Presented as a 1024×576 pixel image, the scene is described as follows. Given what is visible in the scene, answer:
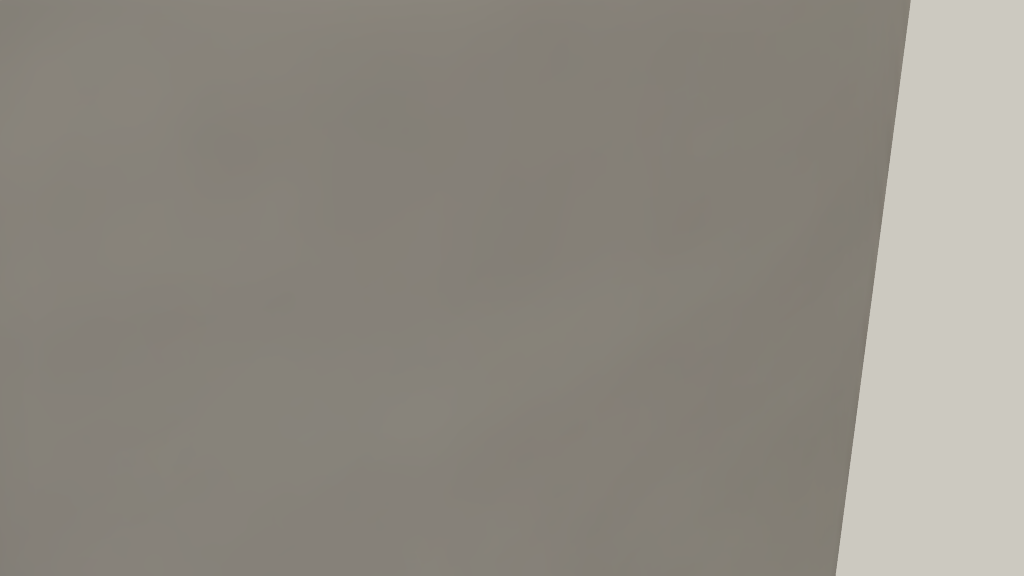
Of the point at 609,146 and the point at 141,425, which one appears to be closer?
the point at 141,425

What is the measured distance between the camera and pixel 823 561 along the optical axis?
65.7cm

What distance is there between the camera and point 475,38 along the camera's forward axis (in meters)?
0.276

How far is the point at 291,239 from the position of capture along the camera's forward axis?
10.84 inches

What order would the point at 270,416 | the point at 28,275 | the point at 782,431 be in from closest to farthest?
the point at 28,275 → the point at 270,416 → the point at 782,431

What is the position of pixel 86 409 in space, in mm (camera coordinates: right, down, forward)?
(-122, 35, 265)

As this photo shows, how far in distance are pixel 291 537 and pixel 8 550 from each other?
95 mm

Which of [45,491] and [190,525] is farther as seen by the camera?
[190,525]

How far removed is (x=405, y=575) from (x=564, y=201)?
0.574 ft

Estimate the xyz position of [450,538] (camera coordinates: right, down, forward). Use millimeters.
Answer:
(-26, 107, 394)

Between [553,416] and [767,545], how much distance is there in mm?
266

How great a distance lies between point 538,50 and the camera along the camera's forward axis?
0.291 meters

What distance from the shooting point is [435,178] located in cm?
29.4

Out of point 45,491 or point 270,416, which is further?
point 270,416

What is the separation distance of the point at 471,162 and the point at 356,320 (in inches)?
2.53

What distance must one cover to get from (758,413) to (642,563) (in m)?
0.103

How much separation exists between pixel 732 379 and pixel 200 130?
0.991ft

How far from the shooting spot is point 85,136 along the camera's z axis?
22.7 cm

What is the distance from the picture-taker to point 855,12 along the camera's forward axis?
0.370m

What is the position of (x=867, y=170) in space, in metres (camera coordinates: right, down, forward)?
(0.166, -0.055, 0.433)

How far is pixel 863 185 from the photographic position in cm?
43.8

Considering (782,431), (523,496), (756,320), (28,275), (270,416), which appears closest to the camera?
(28,275)

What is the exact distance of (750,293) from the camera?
430 mm
